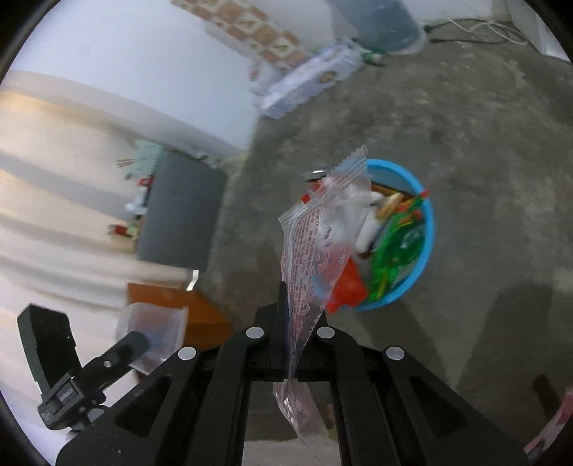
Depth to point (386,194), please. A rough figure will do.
Around 31 centimetres.
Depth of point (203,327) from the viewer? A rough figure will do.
Around 77 centimetres.
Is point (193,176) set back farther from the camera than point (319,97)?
Yes.
